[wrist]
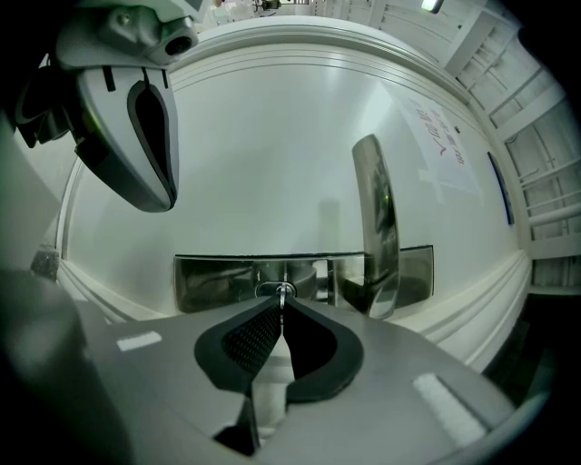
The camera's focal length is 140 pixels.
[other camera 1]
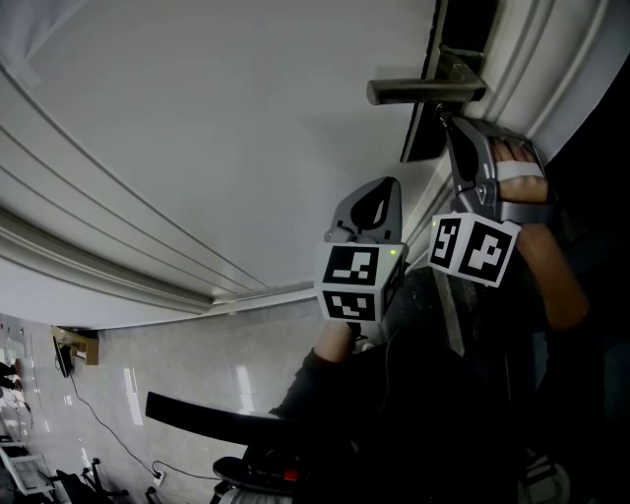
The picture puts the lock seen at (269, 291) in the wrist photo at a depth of 12.7 centimetres.
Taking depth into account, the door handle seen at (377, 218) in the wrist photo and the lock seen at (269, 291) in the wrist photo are 11.3 centimetres apart.
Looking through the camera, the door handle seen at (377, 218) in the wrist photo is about 8.2 centimetres away.
